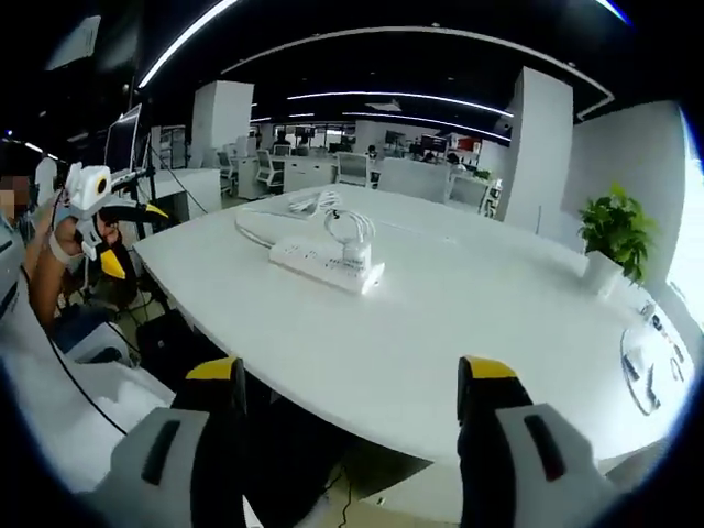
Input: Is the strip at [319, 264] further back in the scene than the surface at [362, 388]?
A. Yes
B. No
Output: A
